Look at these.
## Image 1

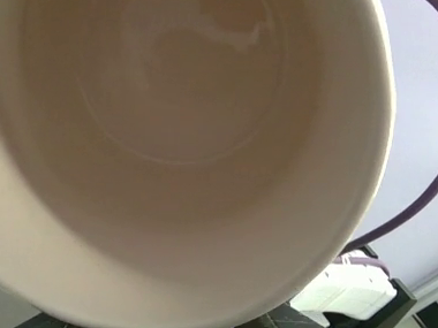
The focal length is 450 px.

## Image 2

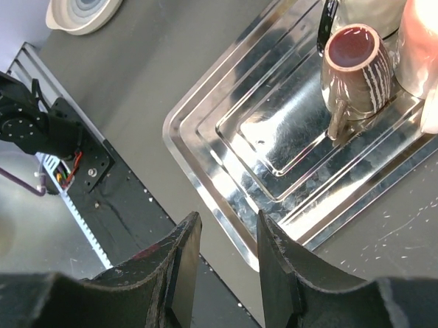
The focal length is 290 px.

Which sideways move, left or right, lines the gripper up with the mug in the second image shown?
Right
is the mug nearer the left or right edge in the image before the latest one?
Left
